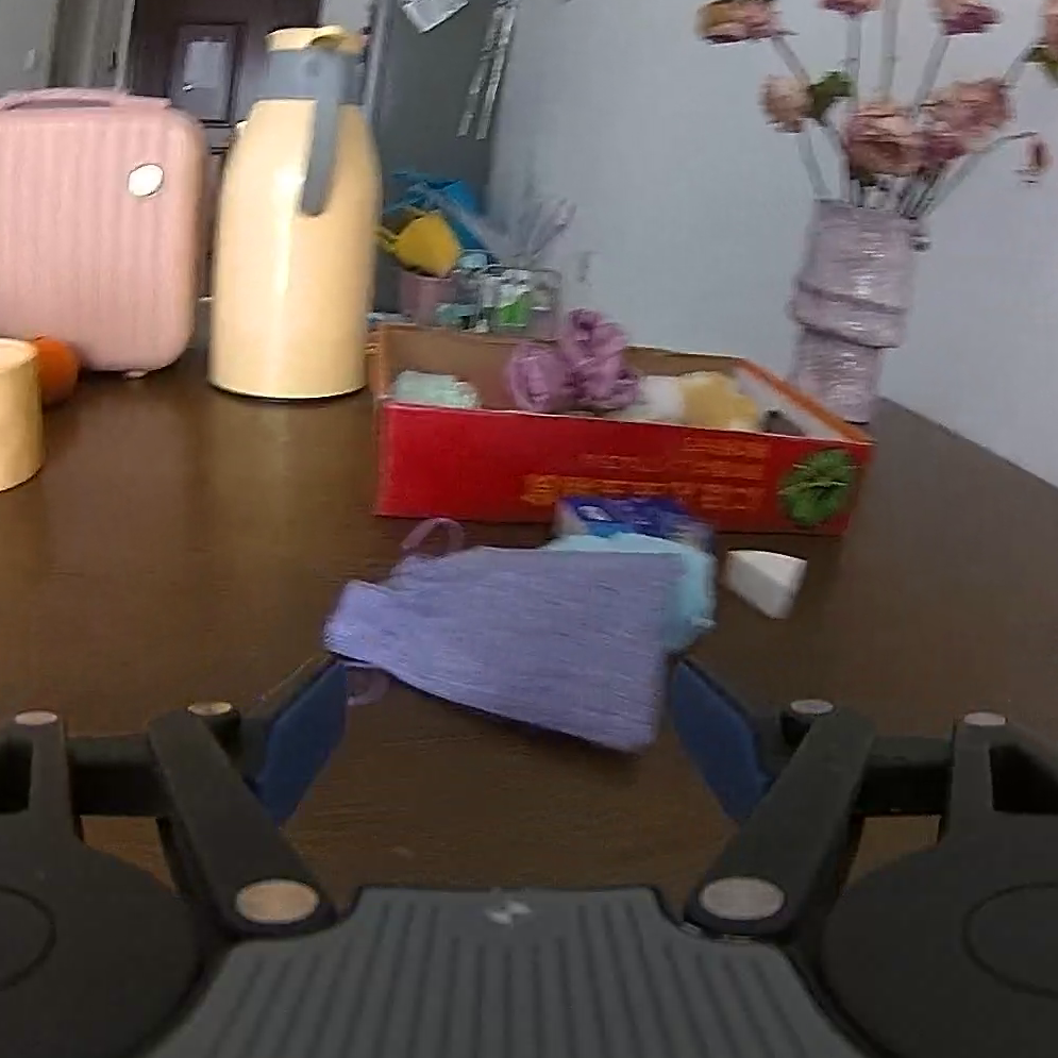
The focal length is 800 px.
How big is the lavender cloth at <538, 638> along its longest side? [m] Leave out the unit.
Answer: 0.139
The red box at <497, 460> is how far from the camera? [m] Leave out the unit.
Answer: 0.458
Estimate how far from the lens the lavender cloth at <538, 638> is. [m] Leave out the unit.
Answer: 0.310
